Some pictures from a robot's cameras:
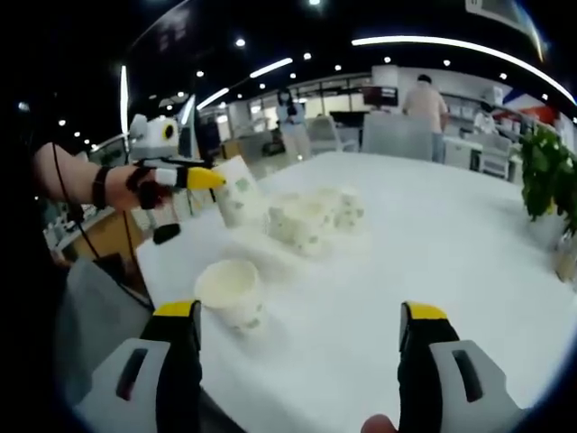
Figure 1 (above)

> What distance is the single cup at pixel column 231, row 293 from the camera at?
The single cup at pixel column 231, row 293 appears at a camera distance of 17.6 centimetres.
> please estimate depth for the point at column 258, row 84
Measured from the camera, the point at column 258, row 84 is 496.8 centimetres away.
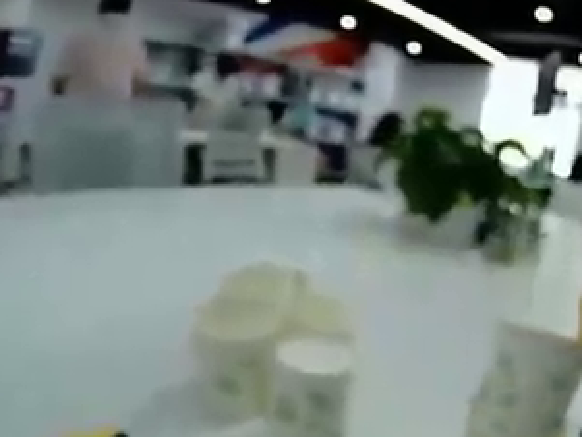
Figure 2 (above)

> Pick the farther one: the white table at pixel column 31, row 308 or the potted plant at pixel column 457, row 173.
From the camera's viewpoint, the farther of the white table at pixel column 31, row 308 and the potted plant at pixel column 457, row 173 is the potted plant.
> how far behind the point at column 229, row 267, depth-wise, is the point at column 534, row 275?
The depth of the point at column 534, row 275 minus the depth of the point at column 229, row 267 comes out to 14.1 centimetres.
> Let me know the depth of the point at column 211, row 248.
The point at column 211, row 248 appears at a camera distance of 70.4 centimetres.
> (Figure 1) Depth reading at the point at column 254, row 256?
The point at column 254, row 256 sits 35.8 centimetres from the camera.
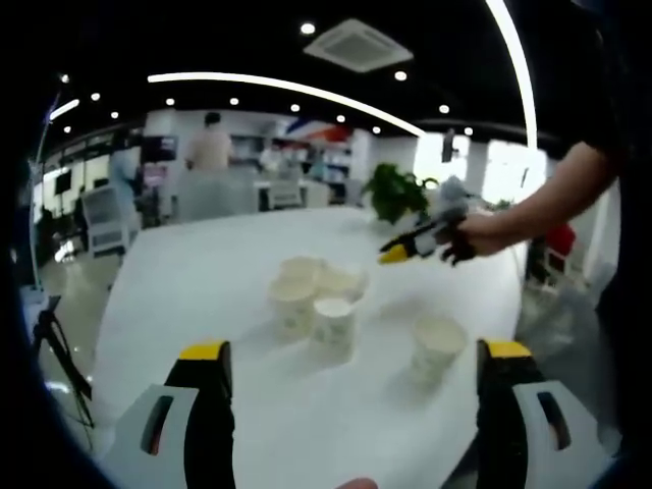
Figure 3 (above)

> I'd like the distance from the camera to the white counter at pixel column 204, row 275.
Along the camera's viewing axis, the white counter at pixel column 204, row 275 is 44.4 centimetres out.
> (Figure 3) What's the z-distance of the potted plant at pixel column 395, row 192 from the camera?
Seen from the camera, the potted plant at pixel column 395, row 192 lies at a depth of 80.4 centimetres.
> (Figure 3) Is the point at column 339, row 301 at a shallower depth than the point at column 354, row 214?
Yep
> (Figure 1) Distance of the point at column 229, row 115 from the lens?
The z-distance from the camera to the point at column 229, row 115 is 520.0 centimetres.
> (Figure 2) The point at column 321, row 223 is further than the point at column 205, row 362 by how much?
The extra depth of the point at column 321, row 223 over the point at column 205, row 362 is 66.4 centimetres.
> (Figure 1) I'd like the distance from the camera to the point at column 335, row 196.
The point at column 335, row 196 has a depth from the camera of 36.4 centimetres.
